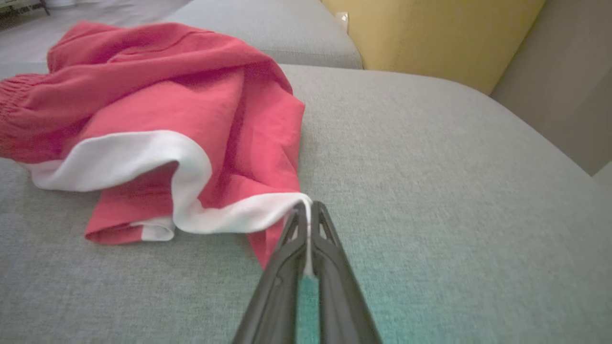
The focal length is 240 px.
**Looking at this photo, what's the depth of the yellow cushion at (430, 33) in centimetres? A rough figure will do.**
47

**Determine the distance from the garment at (158, 124) to the yellow cushion at (430, 33). (in centimetres) A rough figure will do.**
57

**Which is nearer to the camera, would you say: the spot at (344, 117) or the garment at (158, 124)?**
garment at (158, 124)

**So how far away from us is the spot at (129, 85) in this picture in centimetres? A rough figure will do.**
13

**From the camera, how far is the spot at (299, 70) in centimetres? A rough figure will do.**
33

**Range to the spot at (379, 45) in centimetres? A rough figure will do.**
55

